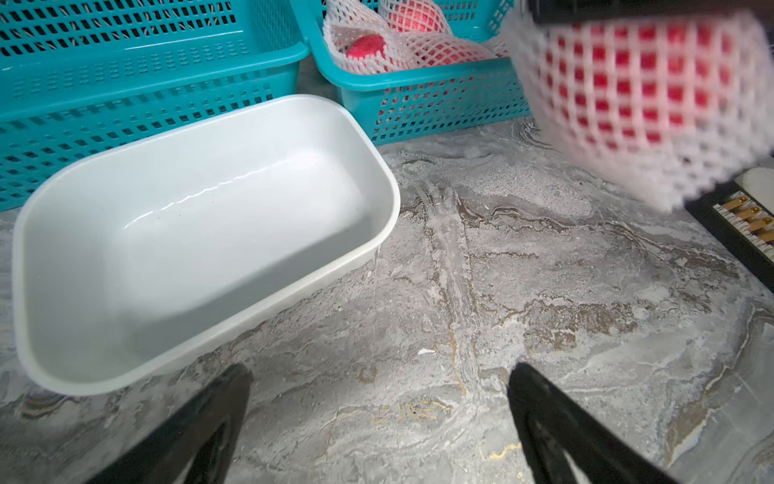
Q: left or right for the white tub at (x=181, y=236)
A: left
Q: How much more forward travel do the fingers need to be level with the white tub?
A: 154 mm
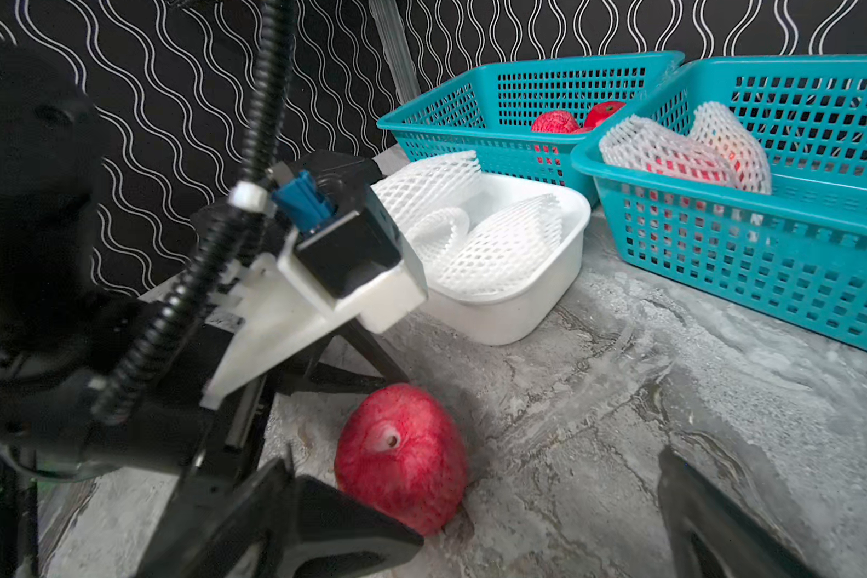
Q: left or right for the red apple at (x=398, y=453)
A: left
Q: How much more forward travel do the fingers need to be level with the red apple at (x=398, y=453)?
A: 70 mm
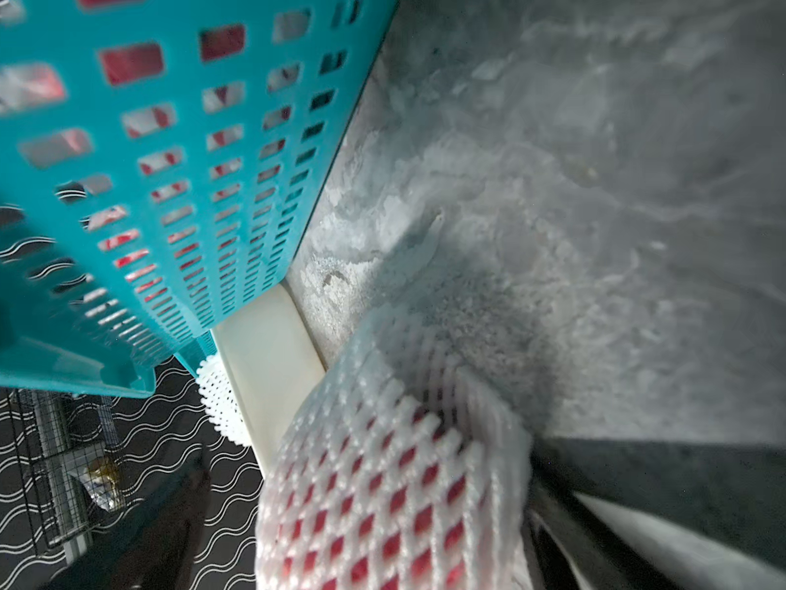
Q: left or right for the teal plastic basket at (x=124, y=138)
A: left
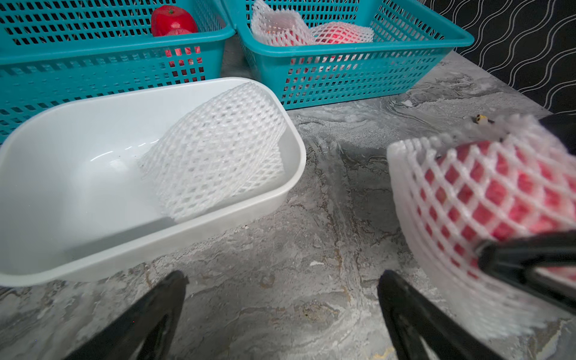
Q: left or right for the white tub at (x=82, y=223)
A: left
